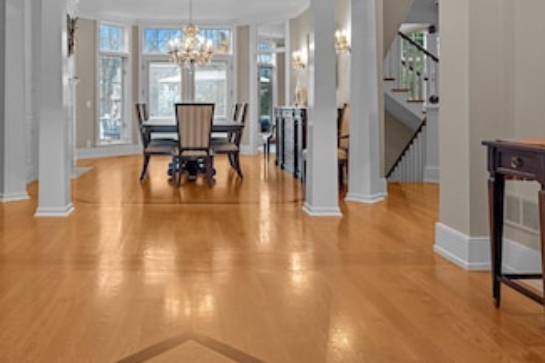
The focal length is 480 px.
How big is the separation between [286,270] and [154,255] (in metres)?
0.88

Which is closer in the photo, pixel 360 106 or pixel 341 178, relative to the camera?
pixel 360 106

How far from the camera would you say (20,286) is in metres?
2.58

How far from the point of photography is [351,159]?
18.0 feet

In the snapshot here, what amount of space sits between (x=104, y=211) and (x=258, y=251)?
1.89 meters

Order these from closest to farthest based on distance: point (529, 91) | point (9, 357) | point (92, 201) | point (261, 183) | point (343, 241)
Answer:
point (9, 357) < point (529, 91) < point (343, 241) < point (92, 201) < point (261, 183)

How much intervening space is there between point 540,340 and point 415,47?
6.19 m

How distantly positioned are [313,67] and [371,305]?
2.78 meters

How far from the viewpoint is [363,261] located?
338cm

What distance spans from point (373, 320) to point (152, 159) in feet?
24.3

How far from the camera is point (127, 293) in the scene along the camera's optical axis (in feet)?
8.47

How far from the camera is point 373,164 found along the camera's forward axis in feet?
18.5

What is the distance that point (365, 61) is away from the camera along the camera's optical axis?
5.36 meters

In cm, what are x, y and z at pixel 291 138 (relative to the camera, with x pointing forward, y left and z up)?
(726, -24, 67)

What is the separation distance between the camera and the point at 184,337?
84.4 inches

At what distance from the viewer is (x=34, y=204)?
481 centimetres

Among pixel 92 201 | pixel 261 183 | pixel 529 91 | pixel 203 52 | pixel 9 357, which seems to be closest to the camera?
pixel 9 357

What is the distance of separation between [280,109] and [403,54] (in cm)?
209

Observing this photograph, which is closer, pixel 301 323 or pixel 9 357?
pixel 9 357

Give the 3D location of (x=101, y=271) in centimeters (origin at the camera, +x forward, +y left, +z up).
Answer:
(289, 105, -55)

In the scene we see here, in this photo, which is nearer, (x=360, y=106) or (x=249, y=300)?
(x=249, y=300)

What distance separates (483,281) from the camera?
3106 millimetres

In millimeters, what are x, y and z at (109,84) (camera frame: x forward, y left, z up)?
(9272, 3330, 1973)
